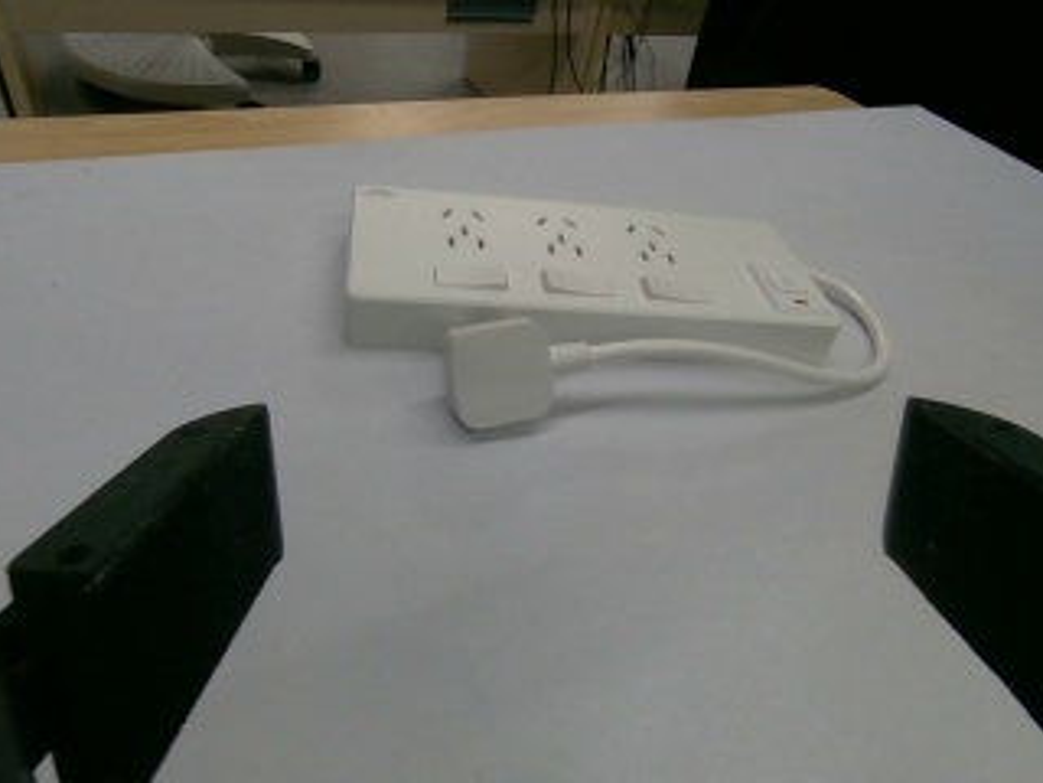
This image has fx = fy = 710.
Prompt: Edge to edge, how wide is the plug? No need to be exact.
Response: 4 cm

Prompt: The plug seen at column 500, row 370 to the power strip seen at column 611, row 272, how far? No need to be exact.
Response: 9 cm

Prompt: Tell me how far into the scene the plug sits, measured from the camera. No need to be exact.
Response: 25 cm

